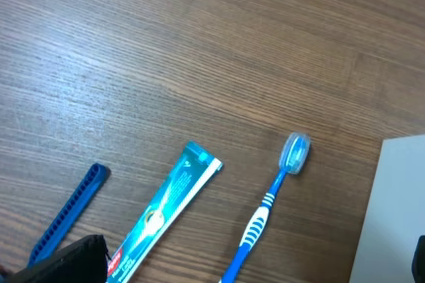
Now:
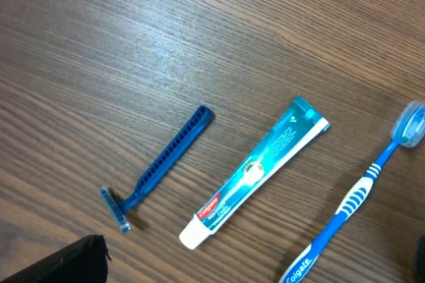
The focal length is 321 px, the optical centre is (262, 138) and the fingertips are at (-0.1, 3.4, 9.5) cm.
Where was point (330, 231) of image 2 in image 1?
[236, 263]
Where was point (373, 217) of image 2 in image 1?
[275, 242]
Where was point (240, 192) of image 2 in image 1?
[143, 242]
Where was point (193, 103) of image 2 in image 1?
[86, 162]
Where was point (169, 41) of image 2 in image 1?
[54, 104]
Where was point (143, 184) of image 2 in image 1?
[37, 253]
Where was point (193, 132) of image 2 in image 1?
[88, 191]
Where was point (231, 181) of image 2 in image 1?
[133, 233]
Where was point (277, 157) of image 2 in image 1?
[176, 202]
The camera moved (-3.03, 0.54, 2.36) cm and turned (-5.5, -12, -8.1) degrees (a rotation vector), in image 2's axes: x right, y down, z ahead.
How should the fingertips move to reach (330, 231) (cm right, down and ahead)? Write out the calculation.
Same point in image 1: (236, 263)
Lens distortion: small
Without the rotation = (236, 263) rotated by (5.5, 12, 8.1) degrees = (288, 229)
Parallax in x = 288 - 330 = -42 px
Pixels from centre = 288 - 262 = 26 px
Depth = (focal length * move right - pixels from centre * move ahead) / parallax = (321 * (-3.03) - 26 * 2.36) / (-42) = (-972.63 - 61.36) / (-42) = -1033.99 / (-42) = 24.6 cm
Right of the camera = (x - centre x) * depth / focal length = (330 - 262) * 24.6 / 321 = 5.2 cm
Down from the camera = (y - centre y) * depth / focal length = (231 - 138) * 24.6 / 321 = 7.1 cm
Offset = (right, down, depth) - fingertips = (5.2, 7.1, 24.6) - (-0.1, 3.4, 9.5) = (5.3, 3.7, 15.1) cm
Between the fingers? no
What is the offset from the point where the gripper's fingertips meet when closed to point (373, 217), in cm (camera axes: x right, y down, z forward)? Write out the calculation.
Same point in image 1: (275, 242)
Lens distortion: small
Without the rotation = (275, 242) rotated by (5.5, 12, 8.1) degrees = (330, 217)
Parallax in x = 330 - 373 = -43 px
Pixels from centre = 330 - 262 = 68 px
Depth = (focal length * move right - pixels from centre * move ahead) / parallax = (321 * (-3.03) - 68 * 2.36) / (-43) = (-972.63 - 160.48) / (-43) = -1133.11 / (-43) = 26.4 cm
Right of the camera = (x - centre x) * depth / focal length = (373 - 262) * 26.4 / 321 = 9.1 cm
Down from the camera = (y - centre y) * depth / focal length = (217 - 138) * 26.4 / 321 = 6.5 cm
Offset = (right, down, depth) - fingertips = (9.1, 6.5, 26.4) - (-0.1, 3.4, 9.5) = (9.2, 3.1, 16.9) cm
Between the fingers? no
